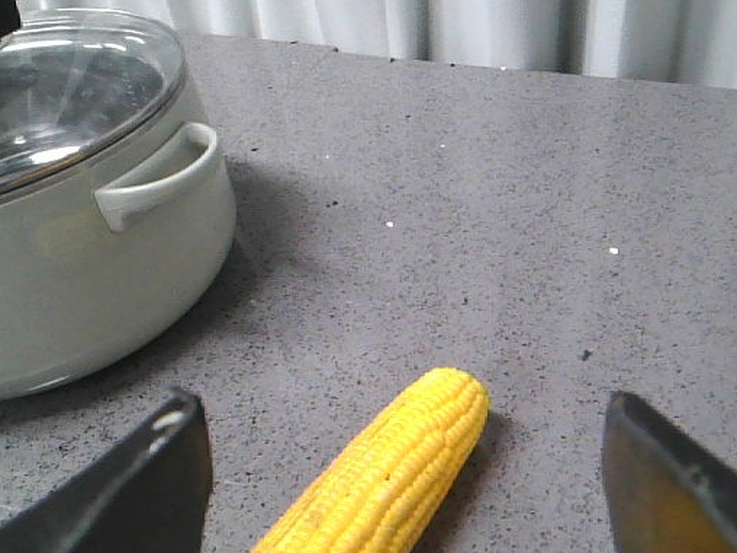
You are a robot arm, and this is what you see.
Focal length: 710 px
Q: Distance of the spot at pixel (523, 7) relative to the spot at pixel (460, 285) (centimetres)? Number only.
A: 33
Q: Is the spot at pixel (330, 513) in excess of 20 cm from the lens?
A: Yes
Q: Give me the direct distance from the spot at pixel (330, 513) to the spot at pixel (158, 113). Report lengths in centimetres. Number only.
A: 23
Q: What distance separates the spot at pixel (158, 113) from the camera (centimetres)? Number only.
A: 38
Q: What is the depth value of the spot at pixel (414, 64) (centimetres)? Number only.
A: 68
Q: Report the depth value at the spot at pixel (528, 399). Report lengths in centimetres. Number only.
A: 37
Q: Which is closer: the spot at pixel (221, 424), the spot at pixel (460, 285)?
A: spot at pixel (221, 424)
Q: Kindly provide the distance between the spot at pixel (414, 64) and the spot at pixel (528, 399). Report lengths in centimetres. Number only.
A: 41
